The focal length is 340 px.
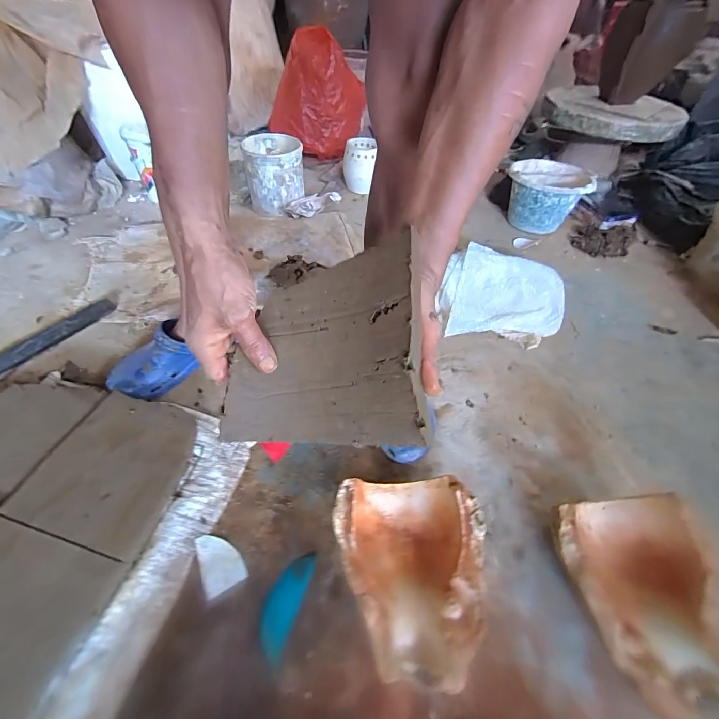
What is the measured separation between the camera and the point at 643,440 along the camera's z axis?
2.126 ft

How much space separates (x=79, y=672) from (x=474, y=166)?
2.277 feet

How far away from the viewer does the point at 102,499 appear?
466mm

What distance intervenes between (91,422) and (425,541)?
0.547 metres

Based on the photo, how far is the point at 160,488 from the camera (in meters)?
0.484

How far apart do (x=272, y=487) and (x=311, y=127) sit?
4.043 ft

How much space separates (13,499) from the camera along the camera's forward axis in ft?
1.488

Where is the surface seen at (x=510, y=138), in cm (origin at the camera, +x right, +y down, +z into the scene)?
(12.6, -18.5, 28.5)

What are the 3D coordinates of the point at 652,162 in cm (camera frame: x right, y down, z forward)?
(106.9, -72.0, 124.2)

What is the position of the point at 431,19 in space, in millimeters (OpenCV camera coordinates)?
(67, -315, 315)

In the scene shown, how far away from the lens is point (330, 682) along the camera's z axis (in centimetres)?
41.1

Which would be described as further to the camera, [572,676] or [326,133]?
[326,133]

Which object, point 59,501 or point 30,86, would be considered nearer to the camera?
point 59,501

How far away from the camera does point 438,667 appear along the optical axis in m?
0.389

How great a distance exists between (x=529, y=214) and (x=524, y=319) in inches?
18.90

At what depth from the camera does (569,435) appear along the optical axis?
641 millimetres

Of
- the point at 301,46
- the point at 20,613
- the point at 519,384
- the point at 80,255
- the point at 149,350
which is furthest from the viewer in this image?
the point at 301,46

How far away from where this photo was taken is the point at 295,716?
39.0 centimetres

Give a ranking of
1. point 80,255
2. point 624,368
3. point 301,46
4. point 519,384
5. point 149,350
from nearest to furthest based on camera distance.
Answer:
point 149,350 < point 519,384 < point 624,368 < point 80,255 < point 301,46

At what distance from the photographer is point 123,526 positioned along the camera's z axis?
1.449 ft

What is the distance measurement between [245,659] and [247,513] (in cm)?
17.3

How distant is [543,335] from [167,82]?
783 millimetres
